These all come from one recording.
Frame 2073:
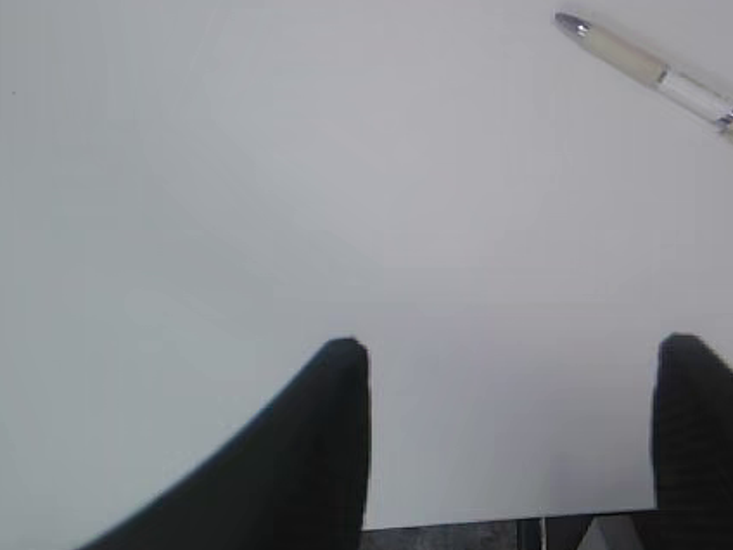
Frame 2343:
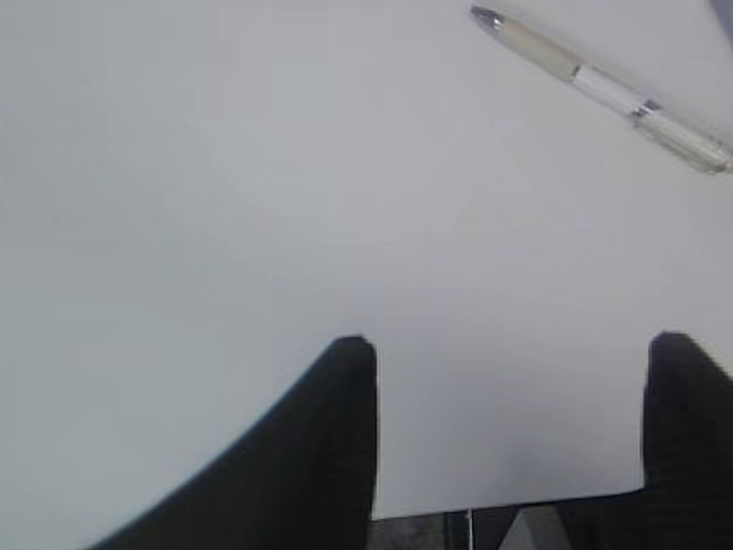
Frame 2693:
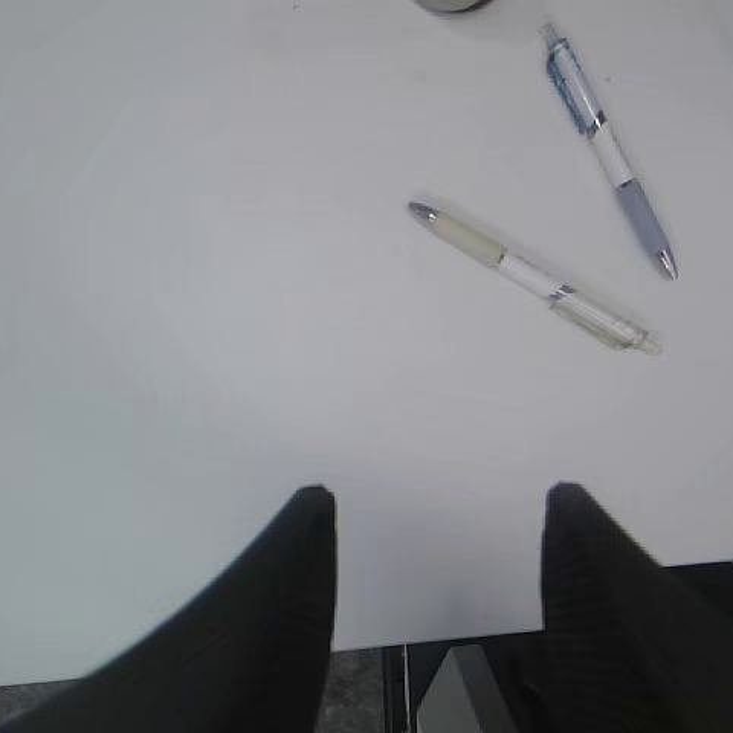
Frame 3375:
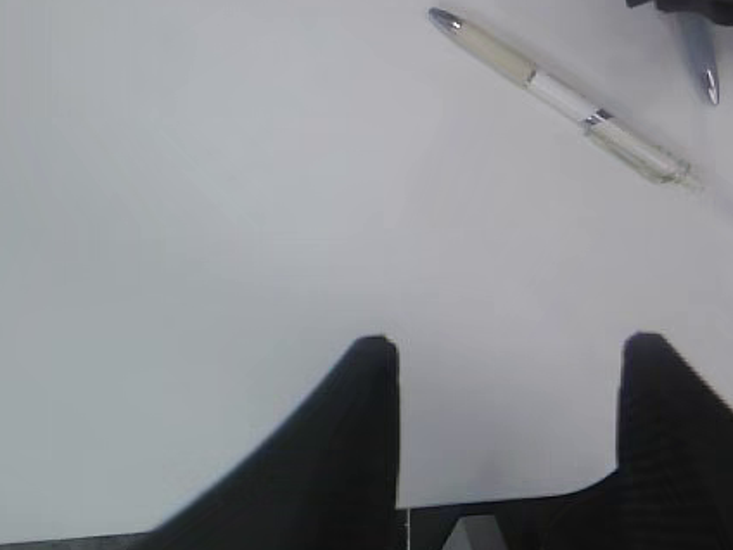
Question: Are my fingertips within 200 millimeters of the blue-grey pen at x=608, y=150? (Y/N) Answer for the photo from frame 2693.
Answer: N

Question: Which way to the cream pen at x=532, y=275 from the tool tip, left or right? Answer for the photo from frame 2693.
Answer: Right

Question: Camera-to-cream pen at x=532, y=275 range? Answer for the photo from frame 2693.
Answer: 378 millimeters

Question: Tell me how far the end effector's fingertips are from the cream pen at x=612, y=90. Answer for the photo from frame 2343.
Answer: 267 millimeters

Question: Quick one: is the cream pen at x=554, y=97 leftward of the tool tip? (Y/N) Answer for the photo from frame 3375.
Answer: N

